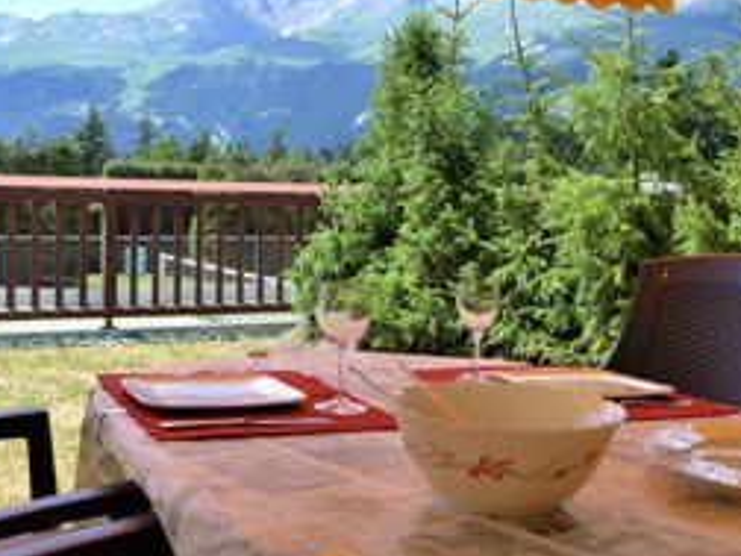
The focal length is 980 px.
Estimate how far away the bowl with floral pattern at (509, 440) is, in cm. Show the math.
Edges: (395, 401), (623, 423)
Real size ≈ 23.2 cm
Size in the image = √((623 - 395)² + (423 - 401)²) = 229 px
Distance from the camera = focal length × real size / size in the image = 980 × 23.2 / 229 = 99.3 cm
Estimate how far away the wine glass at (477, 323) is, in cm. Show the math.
Edges: (496, 286), (473, 374)
Real size ≈ 15.6 cm
Size in the image = √((496 - 473)² + (374 - 286)²) = 91 px
Distance from the camera = focal length × real size / size in the image = 980 × 15.6 / 91 = 168.0 cm
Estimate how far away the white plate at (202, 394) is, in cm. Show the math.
Edges: (129, 395), (300, 390)
Real size ≈ 28.1 cm
Size in the image = √((300 - 129)² + (395 - 390)²) = 171 px
Distance from the camera = focal length × real size / size in the image = 980 × 28.1 / 171 = 161.0 cm
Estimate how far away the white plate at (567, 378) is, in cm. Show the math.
Edges: (492, 372), (665, 398)
Real size ≈ 31.6 cm
Size in the image = √((665 - 492)² + (398 - 372)²) = 175 px
Distance from the camera = focal length × real size / size in the image = 980 × 31.6 / 175 = 177.0 cm
